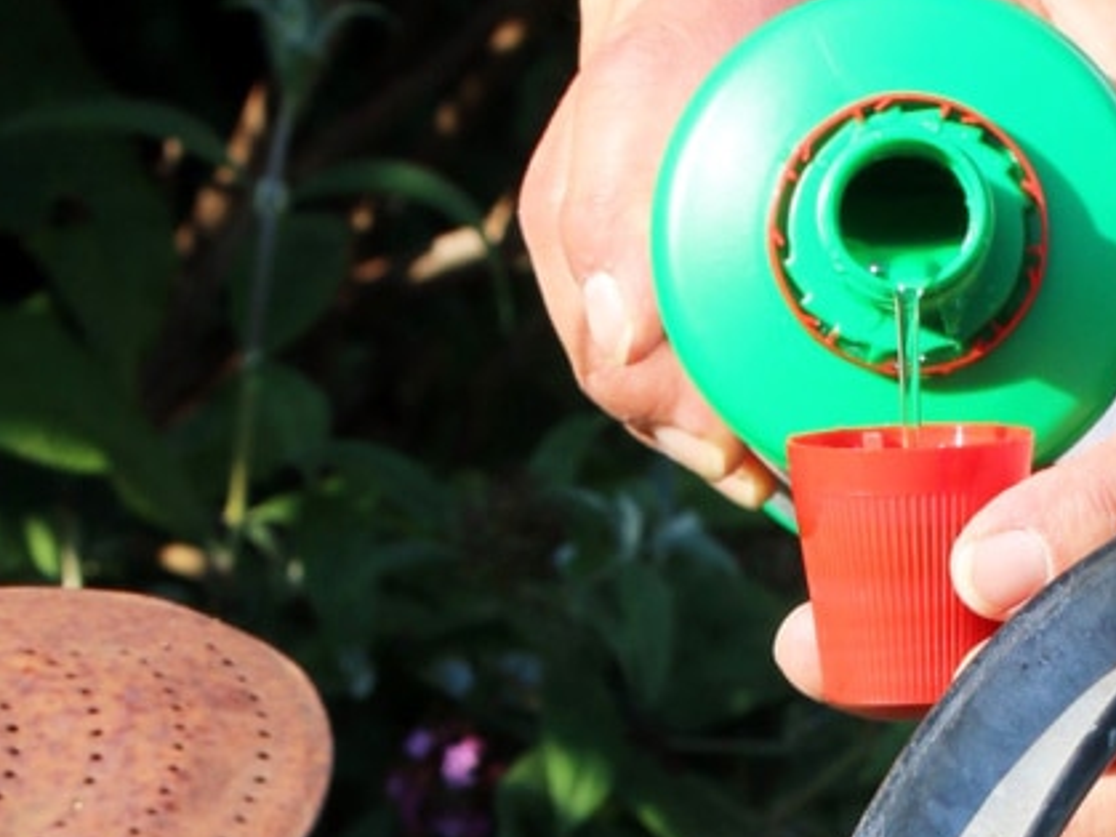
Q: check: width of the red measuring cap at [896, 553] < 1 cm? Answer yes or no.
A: no
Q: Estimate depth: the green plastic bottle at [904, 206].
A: About 82 cm from the camera.
